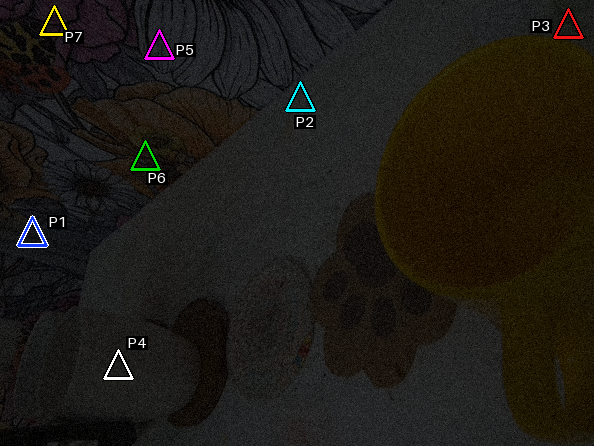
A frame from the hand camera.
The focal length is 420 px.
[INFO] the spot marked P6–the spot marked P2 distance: 28.0 centimetres.
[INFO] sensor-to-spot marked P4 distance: 32.9 centimetres.
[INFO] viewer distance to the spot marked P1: 78.8 centimetres.
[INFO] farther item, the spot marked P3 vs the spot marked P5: The spot marked P5.
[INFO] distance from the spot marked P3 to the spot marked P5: 37.2 centimetres.
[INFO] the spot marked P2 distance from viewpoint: 42.8 centimetres.
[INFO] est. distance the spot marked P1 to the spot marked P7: 45.2 centimetres.
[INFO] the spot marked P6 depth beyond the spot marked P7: 17.3 centimetres.
